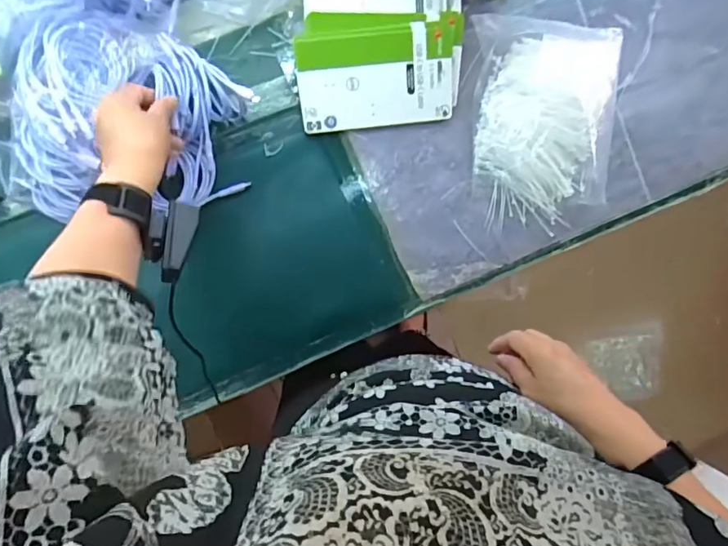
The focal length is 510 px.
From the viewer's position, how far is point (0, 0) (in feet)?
1.72

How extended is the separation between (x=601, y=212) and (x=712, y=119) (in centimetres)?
20.6

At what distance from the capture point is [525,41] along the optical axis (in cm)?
64.0

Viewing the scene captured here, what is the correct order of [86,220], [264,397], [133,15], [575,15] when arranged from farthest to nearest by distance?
[264,397], [575,15], [133,15], [86,220]

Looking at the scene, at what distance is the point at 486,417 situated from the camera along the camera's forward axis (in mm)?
338

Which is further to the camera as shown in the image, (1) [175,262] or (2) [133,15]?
(2) [133,15]

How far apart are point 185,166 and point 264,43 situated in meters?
0.18

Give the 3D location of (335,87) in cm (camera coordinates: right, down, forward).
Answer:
(-3.3, -21.9, 61.4)

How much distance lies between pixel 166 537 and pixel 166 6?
0.56 metres

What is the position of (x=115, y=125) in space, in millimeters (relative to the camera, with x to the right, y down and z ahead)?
(-228, -136, 478)

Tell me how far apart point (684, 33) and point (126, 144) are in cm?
69.8

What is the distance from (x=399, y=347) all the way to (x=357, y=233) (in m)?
0.75

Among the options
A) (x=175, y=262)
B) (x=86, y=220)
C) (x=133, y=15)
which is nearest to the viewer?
(x=86, y=220)

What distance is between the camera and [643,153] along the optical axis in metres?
0.68

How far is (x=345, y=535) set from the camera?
20.3cm

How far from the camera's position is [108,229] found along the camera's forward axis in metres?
0.41

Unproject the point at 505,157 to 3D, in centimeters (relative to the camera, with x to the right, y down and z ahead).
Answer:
(17.4, -14.1, 63.1)

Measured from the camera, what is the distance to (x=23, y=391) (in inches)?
9.97

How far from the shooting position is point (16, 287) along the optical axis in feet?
1.00

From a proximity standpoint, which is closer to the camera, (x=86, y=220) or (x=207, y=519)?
(x=207, y=519)

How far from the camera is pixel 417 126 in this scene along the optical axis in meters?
0.65

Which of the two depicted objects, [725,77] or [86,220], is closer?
[86,220]

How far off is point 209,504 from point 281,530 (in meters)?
0.05
